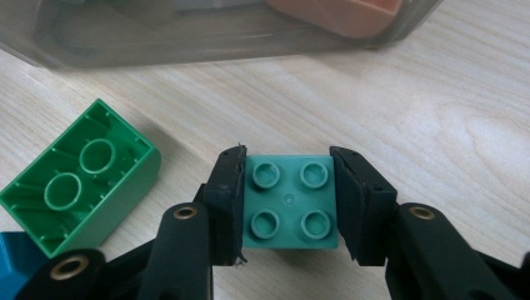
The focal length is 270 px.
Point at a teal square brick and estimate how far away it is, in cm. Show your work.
Location: (289, 206)
Edges: (290, 156), (290, 248)
Size in pixels = 248 - 156 = 92 px
Physical size ≈ 3.1 cm
Distance from the camera = focal length × physical size / size in pixels = 270 × 3.1 / 92 = 9.1 cm
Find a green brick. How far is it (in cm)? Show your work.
Location: (69, 199)
Edges: (48, 146), (119, 220)
Size in pixels = √((119 - 48)² + (220 - 146)²) = 103 px
Physical size ≈ 3.6 cm
Distance from the camera = focal length × physical size / size in pixels = 270 × 3.6 / 103 = 9.4 cm
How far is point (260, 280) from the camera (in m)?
0.104
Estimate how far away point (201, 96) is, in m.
0.127
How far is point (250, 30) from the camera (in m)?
0.134
